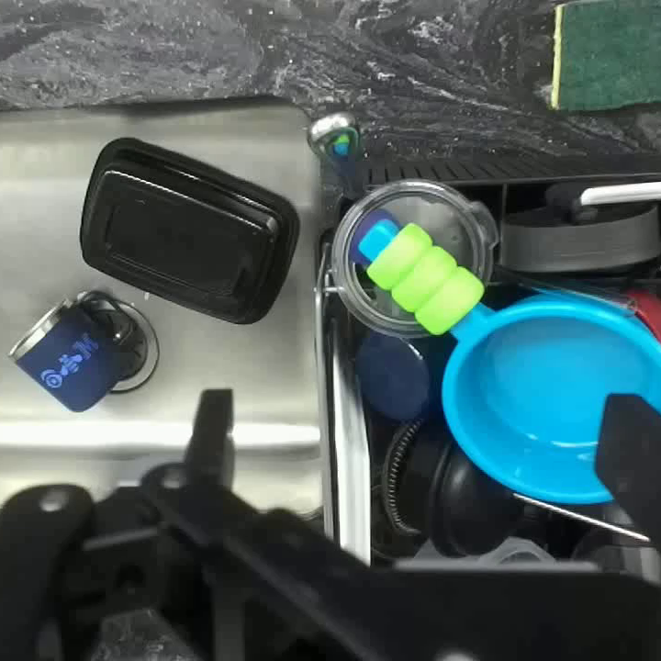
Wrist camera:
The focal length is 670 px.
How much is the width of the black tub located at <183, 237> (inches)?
5.7 in

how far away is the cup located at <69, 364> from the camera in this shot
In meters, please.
0.709 m

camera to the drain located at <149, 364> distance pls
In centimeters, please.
78.8 cm

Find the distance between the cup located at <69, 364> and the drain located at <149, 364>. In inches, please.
4.1 in

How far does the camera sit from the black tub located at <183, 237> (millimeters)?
672 mm

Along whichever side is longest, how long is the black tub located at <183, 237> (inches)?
8.4 in

